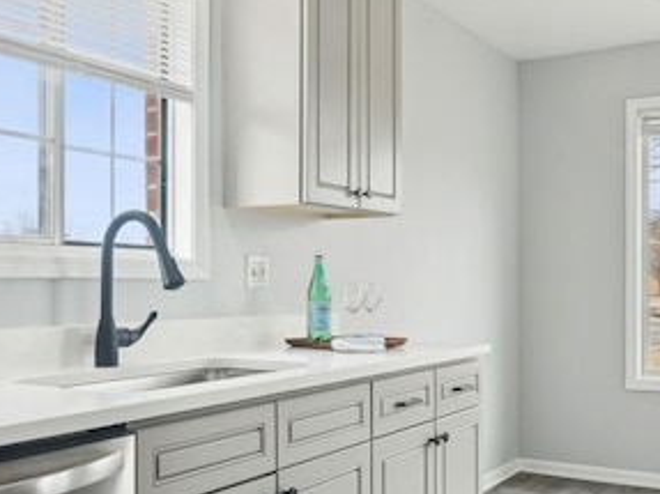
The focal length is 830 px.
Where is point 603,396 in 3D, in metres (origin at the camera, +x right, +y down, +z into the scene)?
(1.65, 0.90, 4.87)

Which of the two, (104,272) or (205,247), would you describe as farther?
(205,247)

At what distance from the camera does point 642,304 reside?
15.9ft

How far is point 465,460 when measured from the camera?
2.91 meters

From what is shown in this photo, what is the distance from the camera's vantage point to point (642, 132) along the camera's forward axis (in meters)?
4.87

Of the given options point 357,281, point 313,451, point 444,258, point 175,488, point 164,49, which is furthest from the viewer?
point 444,258

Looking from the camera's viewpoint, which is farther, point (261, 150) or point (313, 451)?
point (261, 150)

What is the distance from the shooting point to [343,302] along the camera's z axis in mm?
3390

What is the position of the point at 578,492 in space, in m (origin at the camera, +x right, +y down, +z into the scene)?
(1.41, 1.39, 4.56)

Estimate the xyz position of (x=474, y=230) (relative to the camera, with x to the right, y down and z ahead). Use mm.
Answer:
(825, -87, 4675)

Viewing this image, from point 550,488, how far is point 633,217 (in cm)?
166

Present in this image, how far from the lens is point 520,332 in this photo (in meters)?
5.19

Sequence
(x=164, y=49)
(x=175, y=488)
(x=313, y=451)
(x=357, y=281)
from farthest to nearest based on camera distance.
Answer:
(x=357, y=281) > (x=164, y=49) > (x=313, y=451) > (x=175, y=488)

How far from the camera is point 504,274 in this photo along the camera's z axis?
5.02 meters

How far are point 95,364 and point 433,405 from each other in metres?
1.10

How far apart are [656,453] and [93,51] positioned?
151 inches

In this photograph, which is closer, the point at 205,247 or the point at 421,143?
the point at 205,247

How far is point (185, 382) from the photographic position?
8.01 feet

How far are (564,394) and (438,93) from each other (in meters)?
2.03

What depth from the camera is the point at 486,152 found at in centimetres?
483

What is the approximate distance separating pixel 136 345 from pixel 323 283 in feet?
2.72

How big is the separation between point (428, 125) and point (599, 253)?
148 centimetres

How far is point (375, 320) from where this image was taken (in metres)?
3.76
